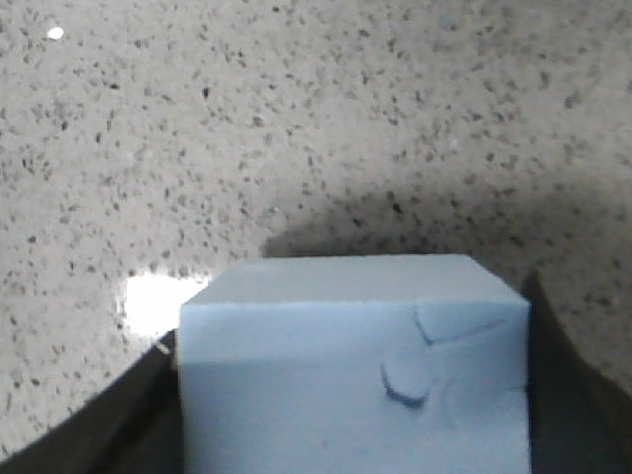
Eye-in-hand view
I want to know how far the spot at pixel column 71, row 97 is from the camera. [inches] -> ~6.9 inches
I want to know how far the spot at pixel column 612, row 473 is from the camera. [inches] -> ~2.8 inches
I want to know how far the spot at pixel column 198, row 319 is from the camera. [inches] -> ~4.1 inches
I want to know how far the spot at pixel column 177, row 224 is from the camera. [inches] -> ~6.8 inches
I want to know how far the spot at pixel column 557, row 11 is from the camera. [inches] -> ~6.0 inches
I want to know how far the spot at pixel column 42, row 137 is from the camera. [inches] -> ~6.9 inches
